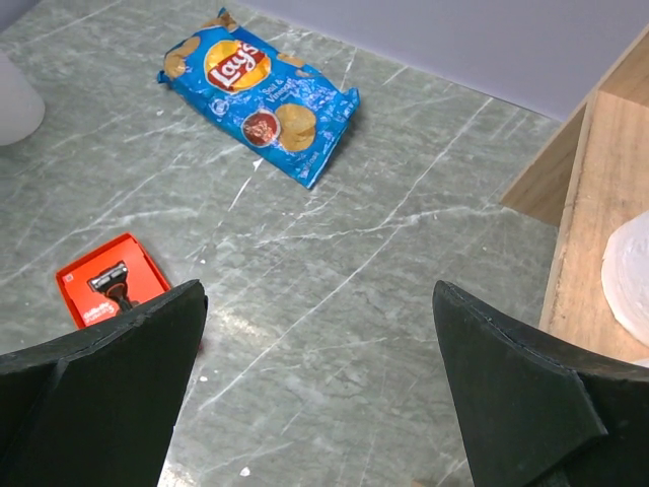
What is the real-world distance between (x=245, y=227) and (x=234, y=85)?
21.6cm

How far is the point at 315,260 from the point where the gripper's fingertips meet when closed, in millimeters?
364

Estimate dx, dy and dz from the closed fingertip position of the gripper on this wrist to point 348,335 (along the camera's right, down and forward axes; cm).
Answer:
(2.5, 9.3, 32.5)

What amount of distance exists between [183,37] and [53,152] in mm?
284

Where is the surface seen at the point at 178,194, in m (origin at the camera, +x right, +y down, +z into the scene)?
(-0.209, -0.064, 0.542)

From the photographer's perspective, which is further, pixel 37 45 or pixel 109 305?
pixel 37 45

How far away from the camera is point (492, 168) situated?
0.588 metres

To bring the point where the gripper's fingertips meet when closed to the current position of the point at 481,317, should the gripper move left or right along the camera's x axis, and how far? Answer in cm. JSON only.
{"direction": "right", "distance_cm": 4.5}

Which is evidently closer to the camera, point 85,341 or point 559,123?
point 85,341

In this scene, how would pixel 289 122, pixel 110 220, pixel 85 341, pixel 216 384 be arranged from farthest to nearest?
1. pixel 289 122
2. pixel 110 220
3. pixel 216 384
4. pixel 85 341

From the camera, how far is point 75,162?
553 mm

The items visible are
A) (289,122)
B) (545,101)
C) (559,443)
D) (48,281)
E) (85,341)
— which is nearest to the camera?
(559,443)

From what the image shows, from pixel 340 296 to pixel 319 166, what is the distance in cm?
18.5

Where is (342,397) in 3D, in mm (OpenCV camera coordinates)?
(11, 175, 446)

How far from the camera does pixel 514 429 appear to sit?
83 mm

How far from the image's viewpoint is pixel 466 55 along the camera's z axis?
0.615m

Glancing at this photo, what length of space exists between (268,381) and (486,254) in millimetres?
322

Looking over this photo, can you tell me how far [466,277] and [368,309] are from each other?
0.137 meters

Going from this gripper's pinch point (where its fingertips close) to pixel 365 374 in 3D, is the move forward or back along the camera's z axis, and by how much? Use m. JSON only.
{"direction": "forward", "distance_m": 0.308}

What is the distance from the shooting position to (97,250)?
0.478 metres

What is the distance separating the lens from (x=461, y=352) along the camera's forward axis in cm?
11.7

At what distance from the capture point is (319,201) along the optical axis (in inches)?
21.60

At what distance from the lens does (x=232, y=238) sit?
1.699 feet

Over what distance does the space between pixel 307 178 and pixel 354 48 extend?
0.280 meters

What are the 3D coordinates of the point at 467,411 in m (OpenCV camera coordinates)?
(0.039, 0.048, 0.112)

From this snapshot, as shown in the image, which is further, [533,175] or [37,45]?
[37,45]

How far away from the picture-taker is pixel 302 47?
0.671 meters
